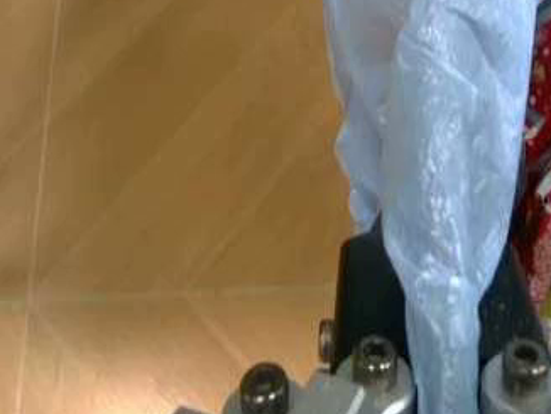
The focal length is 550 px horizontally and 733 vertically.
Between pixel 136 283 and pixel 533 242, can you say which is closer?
pixel 533 242

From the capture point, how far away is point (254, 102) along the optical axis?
88.2 centimetres

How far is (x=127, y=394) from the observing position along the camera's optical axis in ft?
2.515

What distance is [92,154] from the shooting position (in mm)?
858

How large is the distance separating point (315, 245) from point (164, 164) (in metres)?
0.238

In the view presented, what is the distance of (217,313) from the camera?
79.4 cm

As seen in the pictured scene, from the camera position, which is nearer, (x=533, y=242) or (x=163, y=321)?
(x=533, y=242)

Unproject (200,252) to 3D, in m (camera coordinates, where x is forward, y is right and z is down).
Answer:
(0.817, -0.101, 0.049)

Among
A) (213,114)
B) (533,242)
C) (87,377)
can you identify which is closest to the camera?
(533,242)

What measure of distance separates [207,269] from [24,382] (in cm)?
24.9

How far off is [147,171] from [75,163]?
0.329 feet

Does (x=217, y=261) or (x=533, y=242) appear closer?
(x=533, y=242)

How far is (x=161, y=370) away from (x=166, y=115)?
286mm

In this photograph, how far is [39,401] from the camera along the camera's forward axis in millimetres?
765

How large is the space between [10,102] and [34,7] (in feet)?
0.405

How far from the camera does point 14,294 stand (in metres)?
0.803

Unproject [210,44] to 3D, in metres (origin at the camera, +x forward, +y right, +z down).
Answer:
(0.908, -0.096, -0.192)

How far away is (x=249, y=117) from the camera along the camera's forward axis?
875 millimetres

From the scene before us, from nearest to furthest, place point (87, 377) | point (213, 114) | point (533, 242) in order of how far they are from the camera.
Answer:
point (533, 242), point (87, 377), point (213, 114)

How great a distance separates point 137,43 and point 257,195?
0.264 metres

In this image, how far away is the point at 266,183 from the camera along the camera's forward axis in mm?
846

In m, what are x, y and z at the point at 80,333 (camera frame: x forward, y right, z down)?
(0.788, -0.252, 0.127)

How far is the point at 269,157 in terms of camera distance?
857 millimetres
